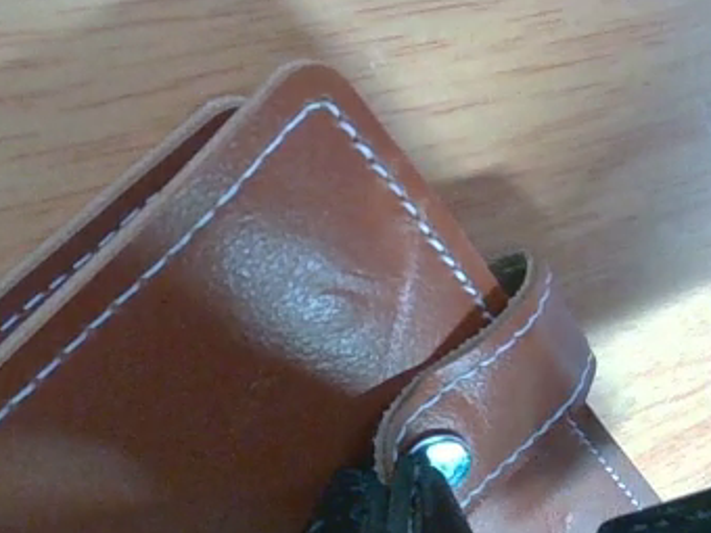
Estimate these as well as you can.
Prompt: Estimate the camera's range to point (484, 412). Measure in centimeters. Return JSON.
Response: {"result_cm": 9.9}

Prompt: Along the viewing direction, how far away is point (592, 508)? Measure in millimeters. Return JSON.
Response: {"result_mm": 123}

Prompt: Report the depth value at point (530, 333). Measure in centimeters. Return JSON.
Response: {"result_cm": 9.8}

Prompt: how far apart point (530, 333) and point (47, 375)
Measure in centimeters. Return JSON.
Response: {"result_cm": 5.4}

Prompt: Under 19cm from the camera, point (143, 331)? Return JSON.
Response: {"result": true}

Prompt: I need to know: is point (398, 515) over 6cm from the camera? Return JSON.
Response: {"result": true}

